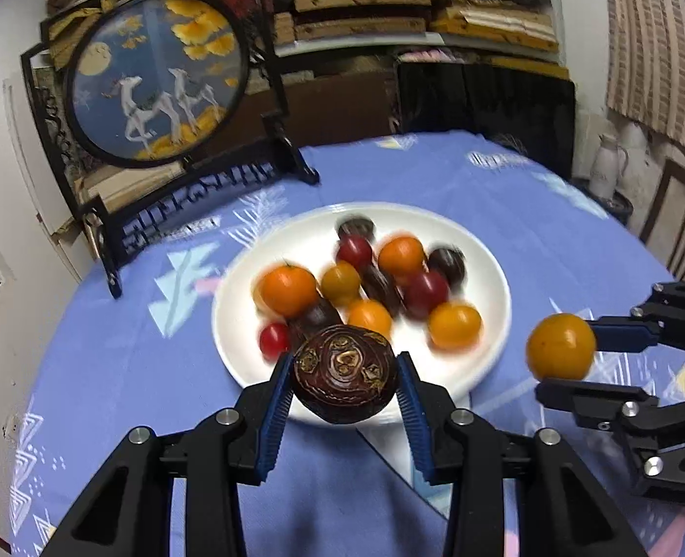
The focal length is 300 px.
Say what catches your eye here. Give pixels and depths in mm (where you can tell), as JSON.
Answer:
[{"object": "orange fruit", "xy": [560, 353], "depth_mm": 102}, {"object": "white jug", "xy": [605, 165]}, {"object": "dark brown fruit", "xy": [345, 373], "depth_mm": 102}, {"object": "black stand", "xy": [289, 157], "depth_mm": 501}, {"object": "white plate", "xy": [492, 277], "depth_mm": 243}]

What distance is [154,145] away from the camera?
35.8 centimetres

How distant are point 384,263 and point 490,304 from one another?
0.099 m

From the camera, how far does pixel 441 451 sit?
0.219ft

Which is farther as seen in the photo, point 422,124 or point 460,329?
point 422,124

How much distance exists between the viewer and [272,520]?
142 millimetres

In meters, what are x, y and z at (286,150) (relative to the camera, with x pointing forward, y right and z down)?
(0.496, -0.099, -0.227)

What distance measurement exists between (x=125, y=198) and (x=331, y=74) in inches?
40.65

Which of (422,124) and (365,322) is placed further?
(422,124)

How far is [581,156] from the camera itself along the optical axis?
1.065 metres

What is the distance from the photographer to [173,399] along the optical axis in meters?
0.217

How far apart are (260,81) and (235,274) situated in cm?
108.5

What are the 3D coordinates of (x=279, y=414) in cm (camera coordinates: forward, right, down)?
(9.0, -2.1, 4.4)

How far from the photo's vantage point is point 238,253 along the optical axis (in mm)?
368

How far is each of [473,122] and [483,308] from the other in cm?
114.5

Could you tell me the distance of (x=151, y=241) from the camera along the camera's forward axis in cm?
42.4

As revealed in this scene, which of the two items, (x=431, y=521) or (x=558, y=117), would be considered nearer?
(x=431, y=521)

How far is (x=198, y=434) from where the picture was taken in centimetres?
6.6
